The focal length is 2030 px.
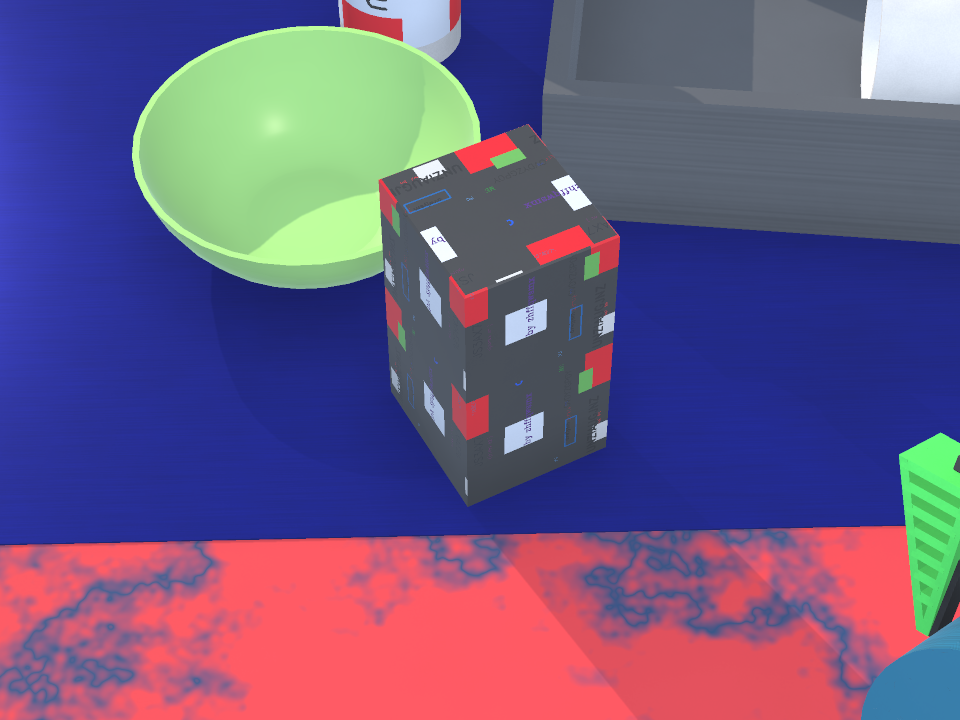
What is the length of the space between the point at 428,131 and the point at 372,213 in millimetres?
46

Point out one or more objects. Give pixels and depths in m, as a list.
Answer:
- bowl [294,149]: 0.957 m

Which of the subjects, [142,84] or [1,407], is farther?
[142,84]

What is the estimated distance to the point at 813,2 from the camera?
1031mm

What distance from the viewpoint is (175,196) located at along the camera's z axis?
0.912 meters

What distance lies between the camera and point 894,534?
2.689ft

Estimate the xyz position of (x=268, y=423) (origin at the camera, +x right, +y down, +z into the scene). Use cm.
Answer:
(-8.9, 2.7, 85.7)

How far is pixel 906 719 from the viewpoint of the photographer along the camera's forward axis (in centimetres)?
64.6

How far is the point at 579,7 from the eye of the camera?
97.3 cm

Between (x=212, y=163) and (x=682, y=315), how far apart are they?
0.229 m

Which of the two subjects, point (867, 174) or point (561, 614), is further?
point (867, 174)

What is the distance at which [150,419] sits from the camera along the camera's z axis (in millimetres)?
859

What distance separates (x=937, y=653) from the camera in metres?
0.634

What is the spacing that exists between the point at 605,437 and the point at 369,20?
0.263 meters

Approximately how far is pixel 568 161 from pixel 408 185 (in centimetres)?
15.7

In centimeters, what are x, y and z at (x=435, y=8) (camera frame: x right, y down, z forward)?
(-2.1, -17.0, 97.9)

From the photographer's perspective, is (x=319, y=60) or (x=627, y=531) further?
(x=319, y=60)

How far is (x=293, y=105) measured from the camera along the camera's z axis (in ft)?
3.139
